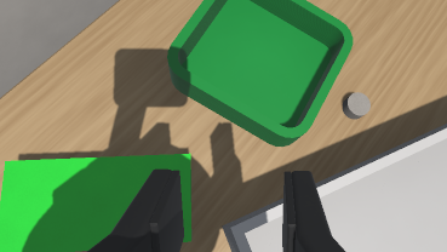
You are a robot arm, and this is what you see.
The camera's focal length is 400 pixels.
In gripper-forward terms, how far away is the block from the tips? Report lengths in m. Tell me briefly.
0.086 metres ahead.

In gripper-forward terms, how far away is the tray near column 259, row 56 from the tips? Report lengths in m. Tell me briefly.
0.181 metres ahead.

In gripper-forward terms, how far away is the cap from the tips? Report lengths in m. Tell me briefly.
0.162 metres ahead.

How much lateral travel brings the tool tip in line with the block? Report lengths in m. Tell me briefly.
Best guess: 0.096 metres to the left.

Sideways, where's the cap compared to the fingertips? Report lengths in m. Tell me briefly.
For the cap: 0.072 metres to the right.

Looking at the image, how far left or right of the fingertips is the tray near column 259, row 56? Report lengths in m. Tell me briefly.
I'd say 0.003 metres to the right.

